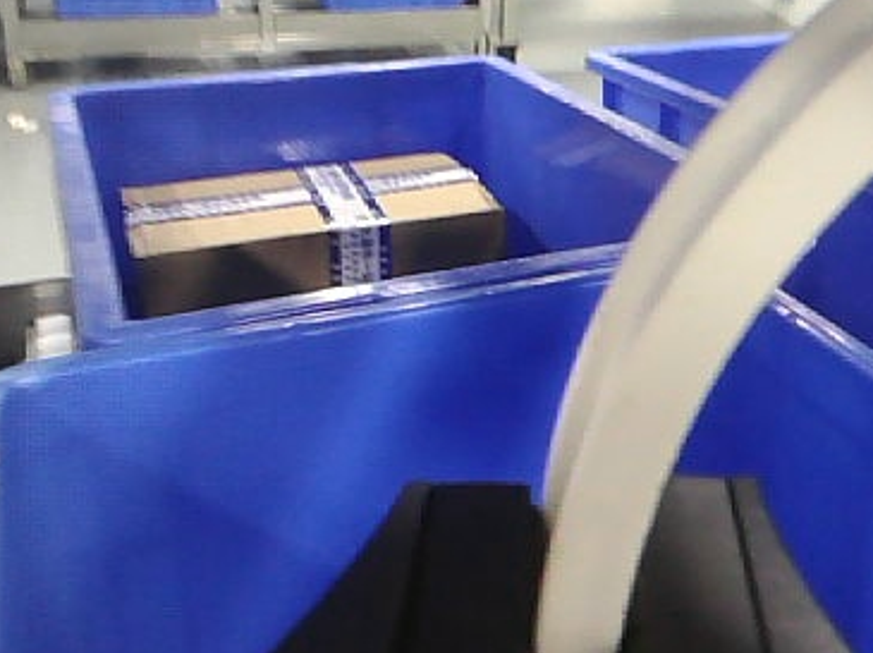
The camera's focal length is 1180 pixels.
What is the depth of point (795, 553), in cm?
52.3
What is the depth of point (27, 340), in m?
0.825
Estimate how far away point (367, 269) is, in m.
0.862
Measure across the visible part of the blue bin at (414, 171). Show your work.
Real size ≈ 34.6 cm
Edges: (65, 220), (655, 139)
Size in pixels = √((655 - 65)² + (220 - 139)²) = 596 px
